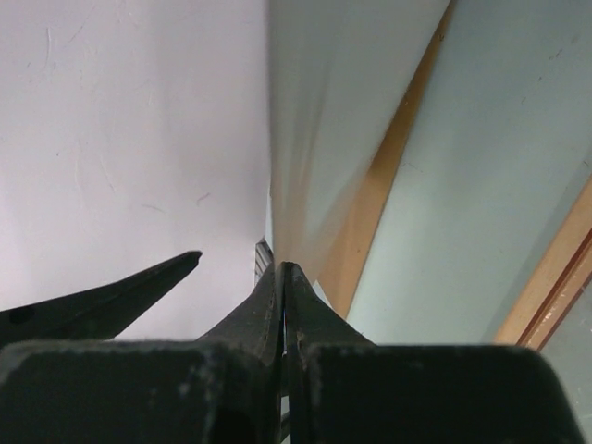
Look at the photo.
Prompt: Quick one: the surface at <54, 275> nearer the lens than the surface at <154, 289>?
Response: no

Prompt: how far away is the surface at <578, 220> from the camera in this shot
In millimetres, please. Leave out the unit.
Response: 212

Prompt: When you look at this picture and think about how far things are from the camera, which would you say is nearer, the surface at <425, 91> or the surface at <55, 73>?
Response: surface at <425, 91>

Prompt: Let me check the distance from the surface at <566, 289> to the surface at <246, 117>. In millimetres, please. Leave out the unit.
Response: 593

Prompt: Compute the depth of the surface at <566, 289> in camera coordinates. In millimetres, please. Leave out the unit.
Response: 232

